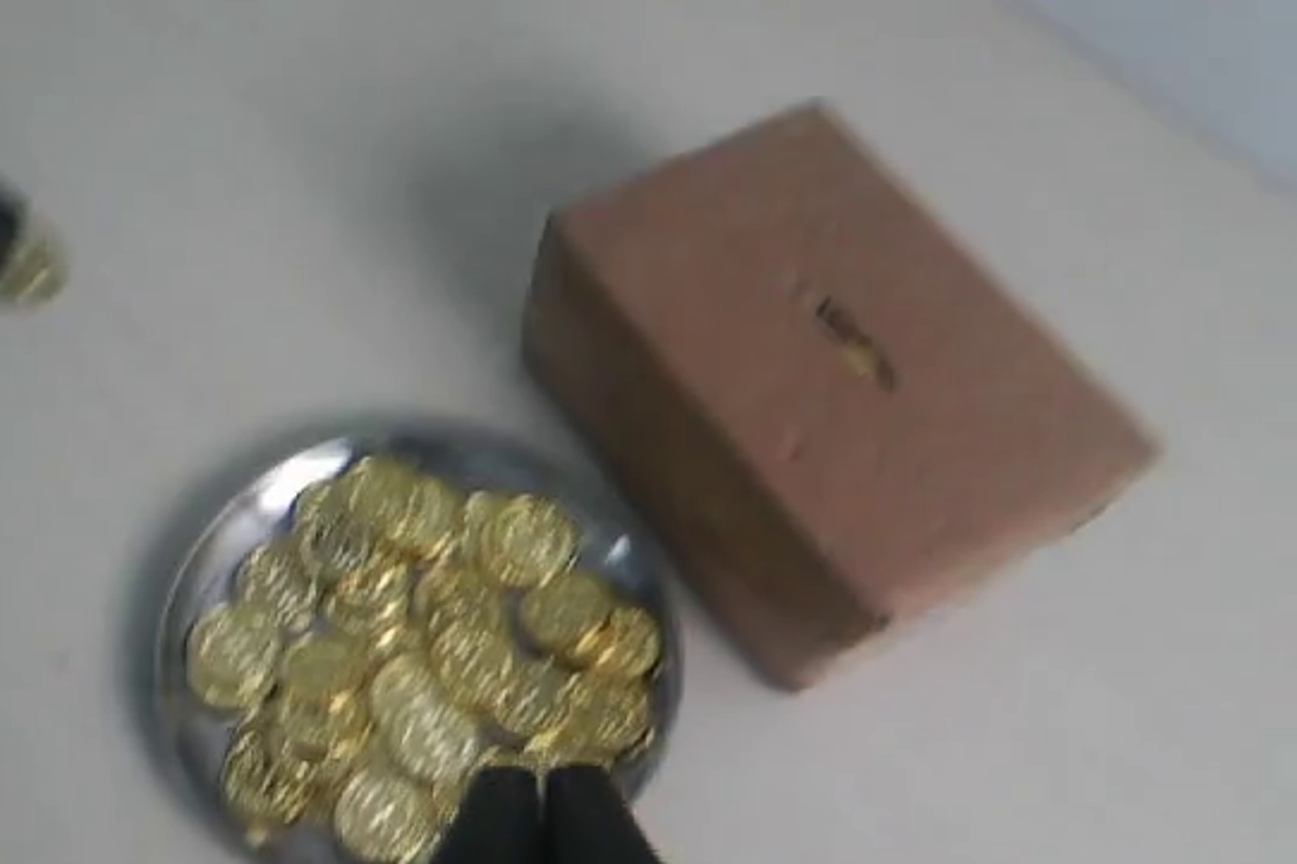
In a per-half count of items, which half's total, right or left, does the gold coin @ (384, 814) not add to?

Right

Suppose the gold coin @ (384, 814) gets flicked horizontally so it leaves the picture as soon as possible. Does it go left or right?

Left

